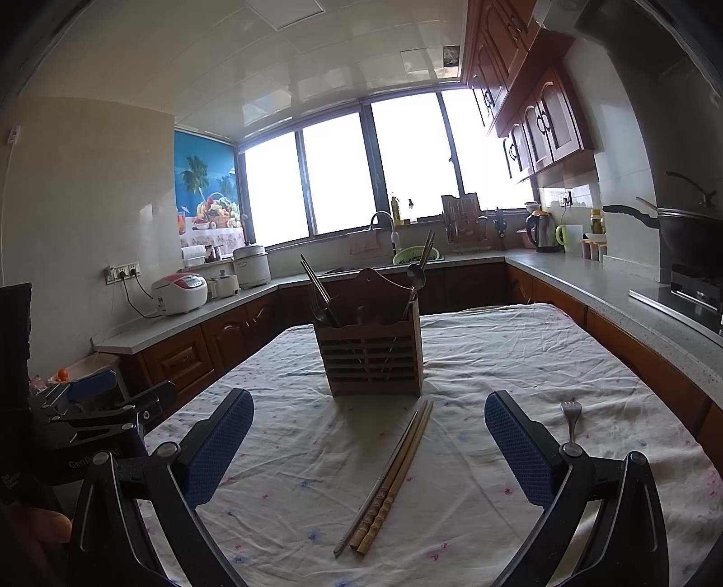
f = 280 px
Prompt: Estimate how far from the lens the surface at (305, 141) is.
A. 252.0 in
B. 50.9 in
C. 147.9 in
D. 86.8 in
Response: D

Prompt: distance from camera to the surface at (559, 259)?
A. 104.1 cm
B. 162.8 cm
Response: A

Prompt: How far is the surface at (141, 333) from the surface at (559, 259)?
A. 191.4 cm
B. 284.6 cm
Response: A

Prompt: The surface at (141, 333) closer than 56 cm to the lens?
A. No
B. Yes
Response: A

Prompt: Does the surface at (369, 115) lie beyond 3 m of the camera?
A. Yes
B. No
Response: B

